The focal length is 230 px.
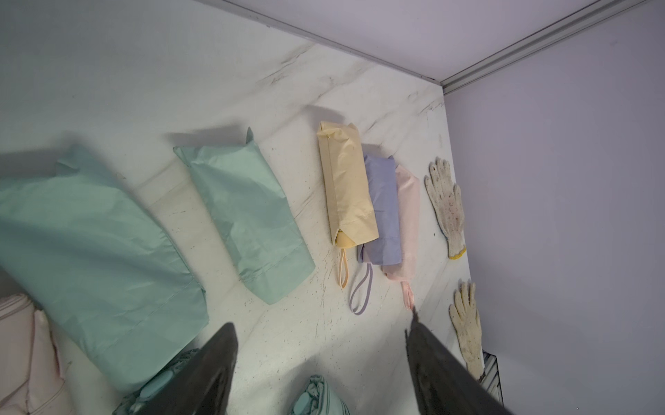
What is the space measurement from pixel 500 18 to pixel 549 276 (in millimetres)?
535

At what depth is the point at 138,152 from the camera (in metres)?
0.213

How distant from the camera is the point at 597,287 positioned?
0.493 m

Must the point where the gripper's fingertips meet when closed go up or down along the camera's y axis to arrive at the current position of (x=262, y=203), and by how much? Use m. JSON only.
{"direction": "up", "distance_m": 0.051}

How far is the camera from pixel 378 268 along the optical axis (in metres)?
0.398

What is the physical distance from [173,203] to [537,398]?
918 mm

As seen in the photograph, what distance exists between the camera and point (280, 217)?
266 mm

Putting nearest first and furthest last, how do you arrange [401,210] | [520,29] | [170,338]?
[170,338]
[401,210]
[520,29]

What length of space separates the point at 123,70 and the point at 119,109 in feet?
0.117

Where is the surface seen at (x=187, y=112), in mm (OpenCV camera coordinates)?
(-144, -89, 241)

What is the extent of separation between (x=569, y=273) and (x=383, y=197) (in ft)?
1.672

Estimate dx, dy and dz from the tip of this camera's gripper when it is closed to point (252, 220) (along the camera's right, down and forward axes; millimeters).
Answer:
(-79, -35, 148)

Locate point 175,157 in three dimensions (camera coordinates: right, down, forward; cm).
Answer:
(-15.0, -4.4, 23.1)

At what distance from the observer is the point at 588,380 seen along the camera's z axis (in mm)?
524

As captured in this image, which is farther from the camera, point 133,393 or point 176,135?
point 176,135

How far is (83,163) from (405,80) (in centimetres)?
53.0

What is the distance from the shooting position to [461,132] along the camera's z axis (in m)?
0.646

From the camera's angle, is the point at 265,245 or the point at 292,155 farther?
the point at 292,155

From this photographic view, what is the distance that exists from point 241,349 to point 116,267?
142 millimetres

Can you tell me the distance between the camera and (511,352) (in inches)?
24.85

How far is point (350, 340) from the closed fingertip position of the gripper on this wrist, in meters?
0.288

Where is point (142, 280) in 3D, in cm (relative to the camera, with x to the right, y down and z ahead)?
(-15.0, 5.8, 19.0)

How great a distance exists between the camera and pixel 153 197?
217mm

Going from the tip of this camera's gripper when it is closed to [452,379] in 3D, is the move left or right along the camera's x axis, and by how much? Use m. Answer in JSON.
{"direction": "right", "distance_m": 0.035}

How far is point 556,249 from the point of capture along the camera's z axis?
533mm

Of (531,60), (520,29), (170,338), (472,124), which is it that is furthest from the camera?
(472,124)
